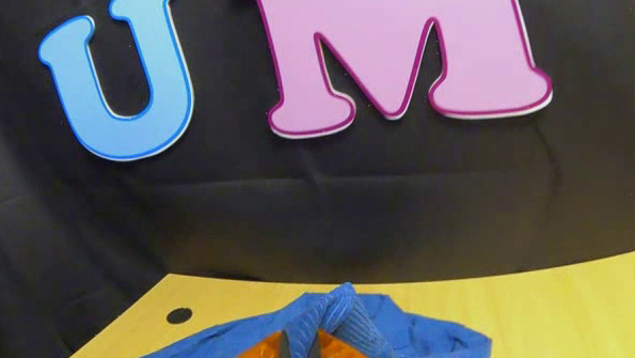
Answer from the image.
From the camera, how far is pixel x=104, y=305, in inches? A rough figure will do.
Roughly 32 inches.
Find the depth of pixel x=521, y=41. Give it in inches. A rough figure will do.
About 13 inches from the camera.
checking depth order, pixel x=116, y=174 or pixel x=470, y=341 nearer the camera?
Pixel x=470, y=341, by the look of it.
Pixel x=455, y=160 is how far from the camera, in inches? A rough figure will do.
I'd estimate 17 inches.
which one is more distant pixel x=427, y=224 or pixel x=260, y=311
Pixel x=260, y=311 is farther.
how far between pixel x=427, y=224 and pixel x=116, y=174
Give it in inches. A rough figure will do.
I get 22 inches.
